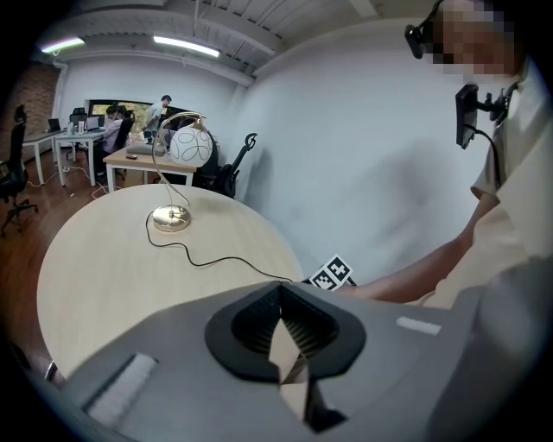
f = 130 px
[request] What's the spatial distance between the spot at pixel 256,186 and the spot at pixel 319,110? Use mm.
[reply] About 1061 mm.
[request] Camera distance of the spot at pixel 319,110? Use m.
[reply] 0.867 m, roughly.
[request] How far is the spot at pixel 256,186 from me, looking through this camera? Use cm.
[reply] 157.9 cm.
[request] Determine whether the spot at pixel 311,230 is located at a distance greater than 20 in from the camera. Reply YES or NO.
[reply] YES
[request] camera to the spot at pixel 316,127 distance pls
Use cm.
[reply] Depth: 89.7 cm.
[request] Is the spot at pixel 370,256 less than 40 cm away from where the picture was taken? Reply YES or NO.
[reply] NO
